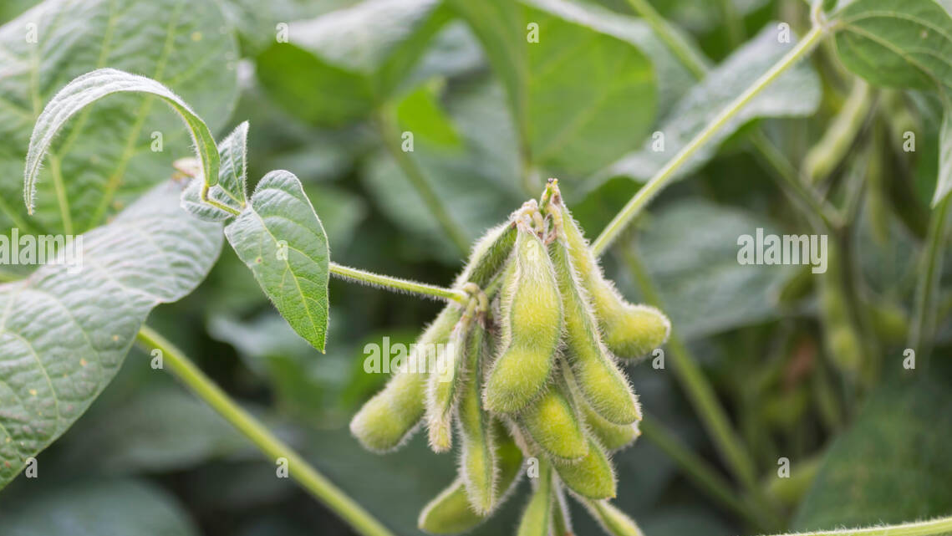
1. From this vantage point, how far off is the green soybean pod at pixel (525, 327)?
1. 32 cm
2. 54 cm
1. 32 cm
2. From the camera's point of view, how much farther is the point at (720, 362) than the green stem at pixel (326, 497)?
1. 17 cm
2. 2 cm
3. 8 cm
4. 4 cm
1. 17 cm
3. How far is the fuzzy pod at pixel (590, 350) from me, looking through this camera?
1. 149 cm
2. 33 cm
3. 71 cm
2. 33 cm
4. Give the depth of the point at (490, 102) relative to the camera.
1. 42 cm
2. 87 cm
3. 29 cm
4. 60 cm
4. 60 cm
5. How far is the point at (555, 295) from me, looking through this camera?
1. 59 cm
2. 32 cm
2. 32 cm
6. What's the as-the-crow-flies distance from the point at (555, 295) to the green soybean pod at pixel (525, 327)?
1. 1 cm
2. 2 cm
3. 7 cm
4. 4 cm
1. 1 cm
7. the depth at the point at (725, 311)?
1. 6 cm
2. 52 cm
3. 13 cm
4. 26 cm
2. 52 cm
